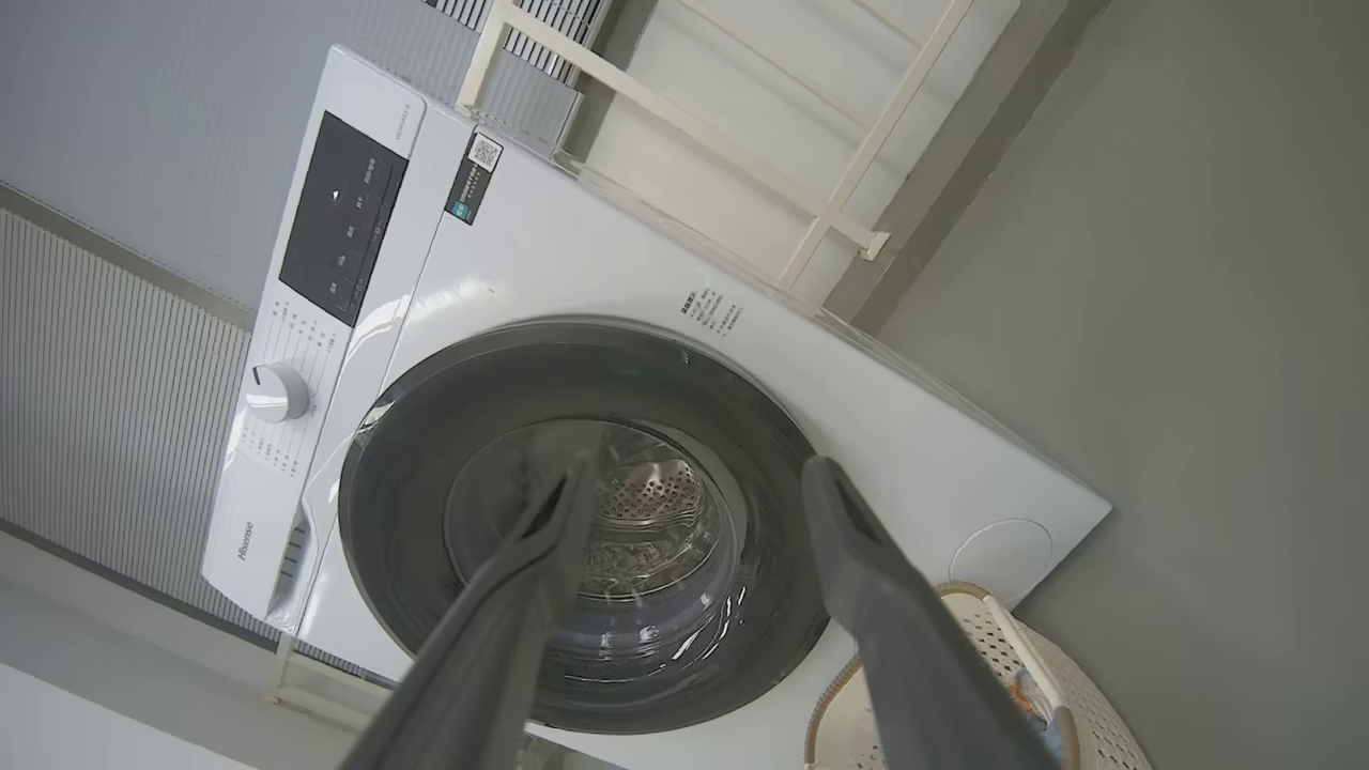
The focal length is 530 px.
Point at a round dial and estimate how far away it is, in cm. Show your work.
Position in the image: (278, 391)
Edge pixels: (271, 364), (281, 422)
Size in the image = √((281 − 271)² + (422 − 364)²) = 59 px
Actual size ≈ 5.5 cm
Distance from the camera = focal length × actual size ÷ size in the image = 530 × 5.5 ÷ 59 = 49.4 cm
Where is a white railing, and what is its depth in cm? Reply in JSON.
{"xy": [872, 142], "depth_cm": 113.2}
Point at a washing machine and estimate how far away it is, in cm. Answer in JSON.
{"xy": [496, 306], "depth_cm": 43.5}
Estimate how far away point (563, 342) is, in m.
0.40
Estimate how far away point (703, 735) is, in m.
0.60
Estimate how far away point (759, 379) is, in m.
0.45
